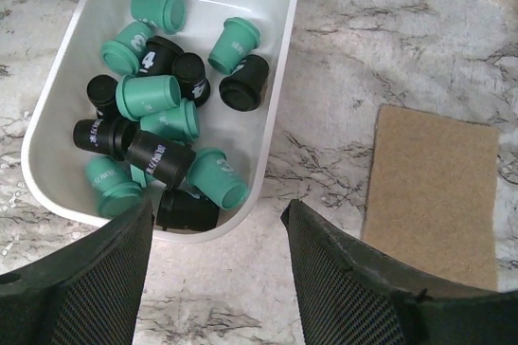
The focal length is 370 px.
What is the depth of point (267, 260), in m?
0.291
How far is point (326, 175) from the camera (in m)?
0.311
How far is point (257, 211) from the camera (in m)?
0.302
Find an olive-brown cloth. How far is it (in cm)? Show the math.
Pixel: (430, 202)
Opposite edges: (369, 188), (493, 204)
Size in the image = √((493 − 369)² + (204 − 188)²) = 125 px
True size ≈ 10.1 cm
Depth = focal length × true size ÷ size in the image = 370 × 10.1 ÷ 125 = 29.9 cm
